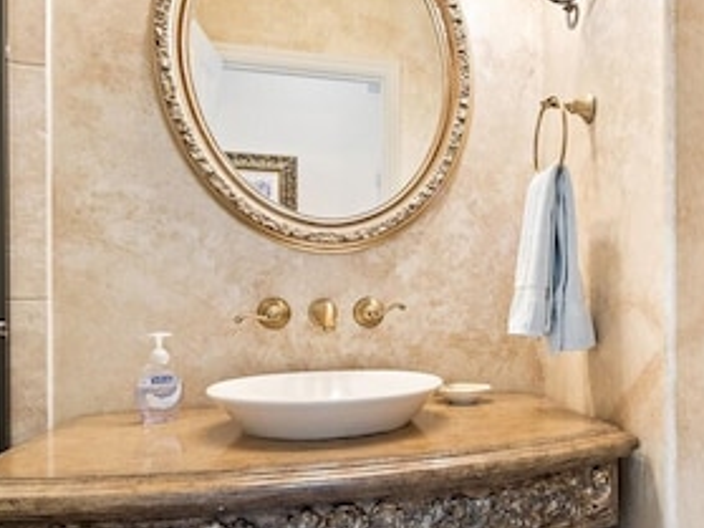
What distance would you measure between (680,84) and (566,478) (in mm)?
747

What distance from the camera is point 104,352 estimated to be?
1573mm

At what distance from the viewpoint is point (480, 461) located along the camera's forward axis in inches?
39.4

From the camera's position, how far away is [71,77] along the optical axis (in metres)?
1.61

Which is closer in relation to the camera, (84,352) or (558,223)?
(558,223)

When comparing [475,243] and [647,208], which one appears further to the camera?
[475,243]

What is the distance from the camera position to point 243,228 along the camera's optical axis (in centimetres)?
162

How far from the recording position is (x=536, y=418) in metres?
1.28

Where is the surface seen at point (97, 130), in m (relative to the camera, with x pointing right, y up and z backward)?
(-0.51, 0.28, -1.60)

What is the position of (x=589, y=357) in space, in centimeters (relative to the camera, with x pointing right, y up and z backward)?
(53, -21, -134)

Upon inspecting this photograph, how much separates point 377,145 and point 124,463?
898 mm

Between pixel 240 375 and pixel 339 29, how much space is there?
85 centimetres

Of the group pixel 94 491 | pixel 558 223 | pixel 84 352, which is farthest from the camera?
pixel 84 352

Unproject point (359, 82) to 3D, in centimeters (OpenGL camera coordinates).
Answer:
(4, 44, -164)

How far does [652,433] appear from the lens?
107cm

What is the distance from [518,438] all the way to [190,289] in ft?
2.77

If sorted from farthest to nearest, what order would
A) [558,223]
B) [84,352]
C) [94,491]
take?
[84,352], [558,223], [94,491]

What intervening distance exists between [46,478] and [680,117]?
1.15 metres

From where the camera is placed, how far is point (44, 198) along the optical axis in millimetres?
1561

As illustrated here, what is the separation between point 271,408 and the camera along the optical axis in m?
1.13

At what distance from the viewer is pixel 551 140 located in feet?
5.25

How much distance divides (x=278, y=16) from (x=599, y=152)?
2.69 feet

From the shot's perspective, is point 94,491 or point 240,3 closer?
point 94,491
